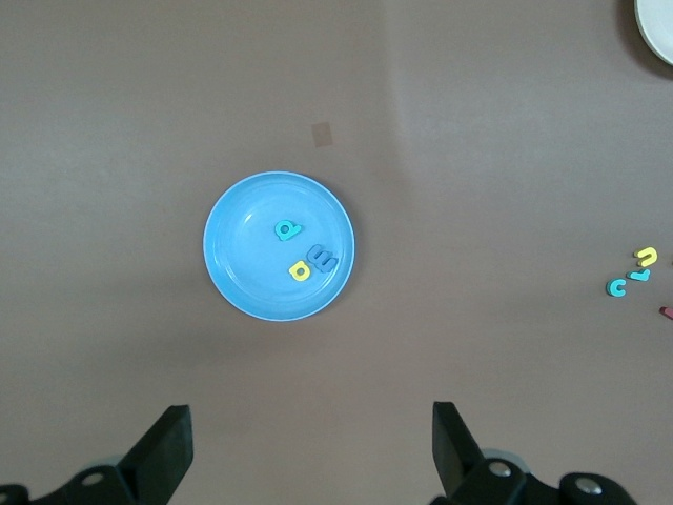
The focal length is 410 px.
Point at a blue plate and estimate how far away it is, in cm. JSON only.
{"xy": [279, 239], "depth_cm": 55.3}
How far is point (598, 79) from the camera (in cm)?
52.8
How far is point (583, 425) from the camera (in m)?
0.599
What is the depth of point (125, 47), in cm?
52.3
